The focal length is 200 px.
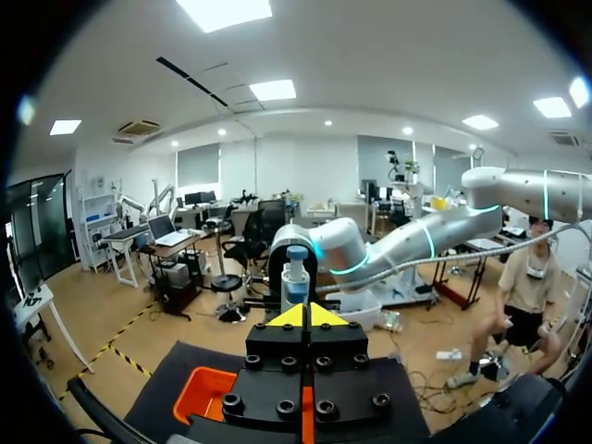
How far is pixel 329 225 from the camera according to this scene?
0.438m

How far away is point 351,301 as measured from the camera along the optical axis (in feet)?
5.249

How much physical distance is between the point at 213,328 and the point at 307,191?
3949mm

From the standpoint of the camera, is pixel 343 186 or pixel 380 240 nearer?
pixel 380 240

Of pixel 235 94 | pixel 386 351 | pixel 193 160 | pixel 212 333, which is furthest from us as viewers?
pixel 193 160

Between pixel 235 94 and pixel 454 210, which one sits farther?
pixel 235 94

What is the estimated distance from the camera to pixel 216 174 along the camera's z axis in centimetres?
484.4

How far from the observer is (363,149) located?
15.205 feet

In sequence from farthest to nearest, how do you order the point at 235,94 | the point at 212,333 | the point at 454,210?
1. the point at 235,94
2. the point at 212,333
3. the point at 454,210

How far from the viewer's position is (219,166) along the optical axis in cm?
479.1

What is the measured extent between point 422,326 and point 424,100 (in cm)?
305.5

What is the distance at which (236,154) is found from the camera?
185.49 inches

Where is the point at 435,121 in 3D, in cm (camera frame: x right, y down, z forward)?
(256.7, -217.8, 280.8)

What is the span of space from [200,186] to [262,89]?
12.324 feet

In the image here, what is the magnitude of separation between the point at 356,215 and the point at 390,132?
88.95 inches

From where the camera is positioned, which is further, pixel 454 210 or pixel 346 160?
pixel 346 160

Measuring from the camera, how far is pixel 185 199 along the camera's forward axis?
16.157 feet

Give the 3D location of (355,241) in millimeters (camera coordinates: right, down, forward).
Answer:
(106, 22, 408)

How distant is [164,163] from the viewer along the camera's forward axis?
4442 mm

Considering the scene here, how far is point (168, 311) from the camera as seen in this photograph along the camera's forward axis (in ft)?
5.340

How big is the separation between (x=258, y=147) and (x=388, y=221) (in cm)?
371.9

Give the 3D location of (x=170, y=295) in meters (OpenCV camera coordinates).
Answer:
(-1.557, 0.740, 1.789)

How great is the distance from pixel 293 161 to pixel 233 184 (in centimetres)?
171.3
